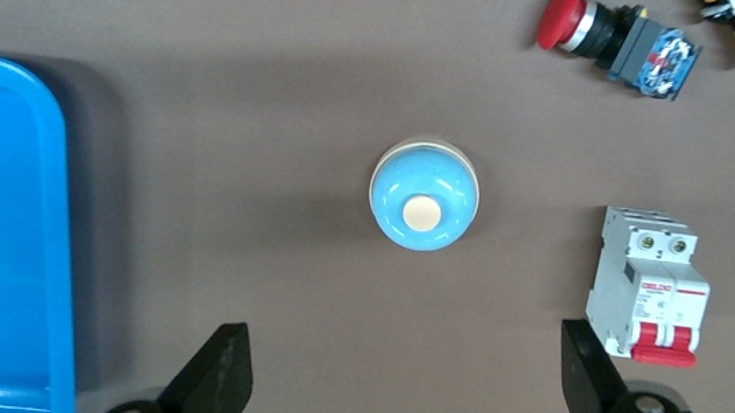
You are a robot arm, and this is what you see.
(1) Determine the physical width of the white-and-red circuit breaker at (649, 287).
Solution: Approximately 7cm.
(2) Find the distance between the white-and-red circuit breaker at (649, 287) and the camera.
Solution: Roughly 26cm.
